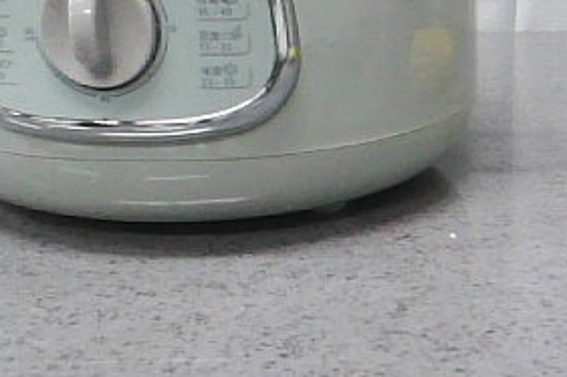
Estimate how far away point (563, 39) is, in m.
0.833
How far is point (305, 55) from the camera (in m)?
0.350
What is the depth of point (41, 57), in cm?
33.4
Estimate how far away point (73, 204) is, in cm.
36.5
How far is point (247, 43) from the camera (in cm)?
33.4
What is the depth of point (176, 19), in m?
0.327
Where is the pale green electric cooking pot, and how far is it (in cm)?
(136, 29), 32.4 cm
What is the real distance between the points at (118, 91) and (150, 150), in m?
0.024
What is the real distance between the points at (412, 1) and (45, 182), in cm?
15.1
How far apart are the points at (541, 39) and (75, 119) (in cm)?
56.8
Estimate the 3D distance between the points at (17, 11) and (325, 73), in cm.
10.5
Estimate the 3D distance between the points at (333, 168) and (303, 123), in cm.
2.2
